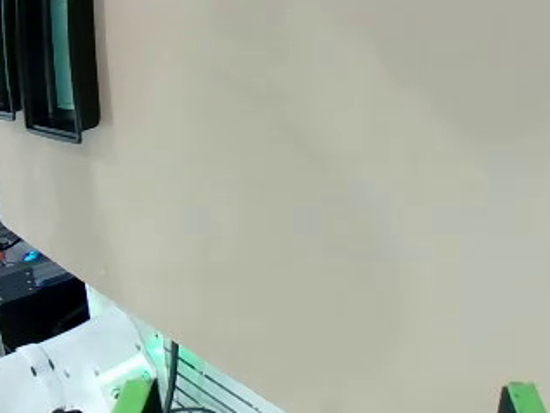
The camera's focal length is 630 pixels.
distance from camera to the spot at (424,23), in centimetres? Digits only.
30.7

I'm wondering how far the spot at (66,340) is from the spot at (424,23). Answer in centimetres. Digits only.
76.2

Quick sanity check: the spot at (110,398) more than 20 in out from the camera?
Yep.

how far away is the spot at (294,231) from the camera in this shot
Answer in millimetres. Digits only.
417

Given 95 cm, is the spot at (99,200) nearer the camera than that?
Yep.

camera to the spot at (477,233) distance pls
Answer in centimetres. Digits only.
31.2

